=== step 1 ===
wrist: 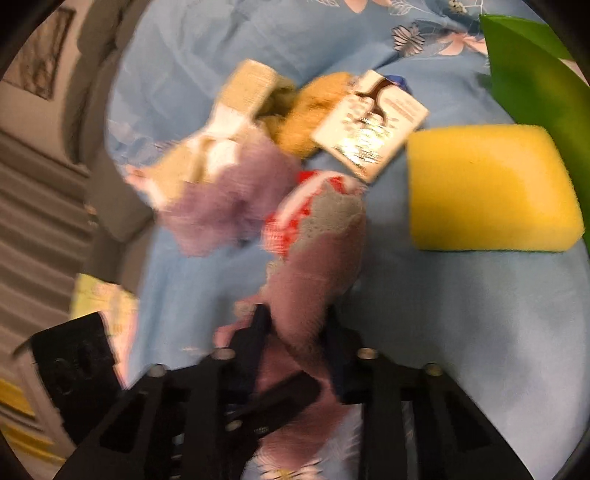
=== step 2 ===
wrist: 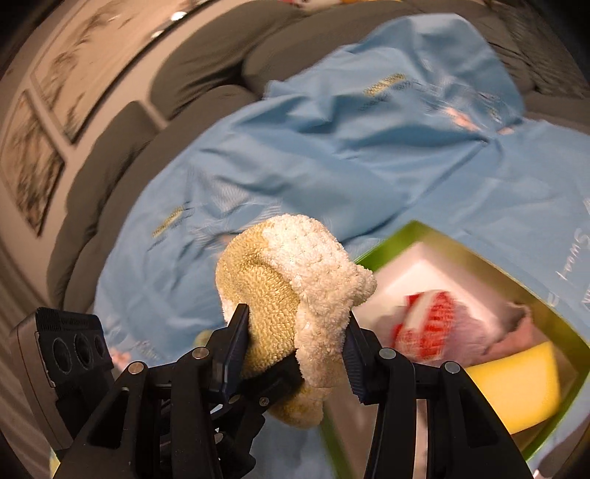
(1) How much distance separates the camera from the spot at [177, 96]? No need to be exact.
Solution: 50 centimetres
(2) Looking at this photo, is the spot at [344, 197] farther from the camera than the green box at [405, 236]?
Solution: yes
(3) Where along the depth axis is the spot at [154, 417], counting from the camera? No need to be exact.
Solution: 5 centimetres
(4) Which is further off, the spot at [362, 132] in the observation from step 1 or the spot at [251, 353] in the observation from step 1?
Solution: the spot at [362, 132] in the observation from step 1
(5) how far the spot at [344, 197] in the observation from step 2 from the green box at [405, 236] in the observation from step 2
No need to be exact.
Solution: 14 centimetres
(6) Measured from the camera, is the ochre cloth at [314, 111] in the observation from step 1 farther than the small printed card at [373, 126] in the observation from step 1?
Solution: yes
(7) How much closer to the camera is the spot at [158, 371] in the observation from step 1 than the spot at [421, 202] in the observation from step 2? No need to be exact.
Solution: 30 centimetres
